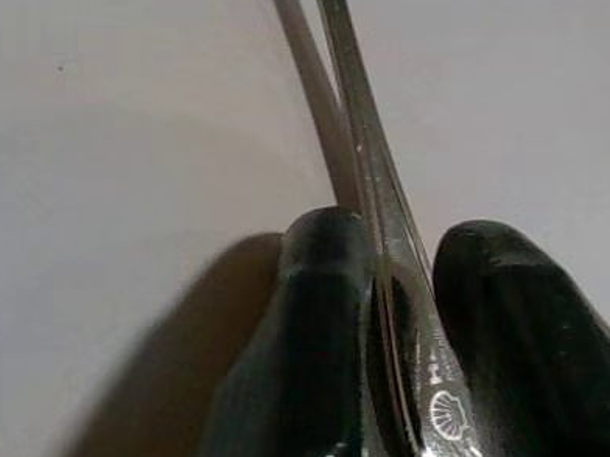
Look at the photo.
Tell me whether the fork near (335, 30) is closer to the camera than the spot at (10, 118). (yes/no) No.
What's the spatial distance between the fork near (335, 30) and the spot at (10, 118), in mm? 69 mm.
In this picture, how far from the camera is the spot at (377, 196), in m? 0.12 m.
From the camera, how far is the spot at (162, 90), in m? 0.11 m.
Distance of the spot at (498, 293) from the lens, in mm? 75 mm.
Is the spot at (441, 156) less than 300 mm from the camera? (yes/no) Yes.
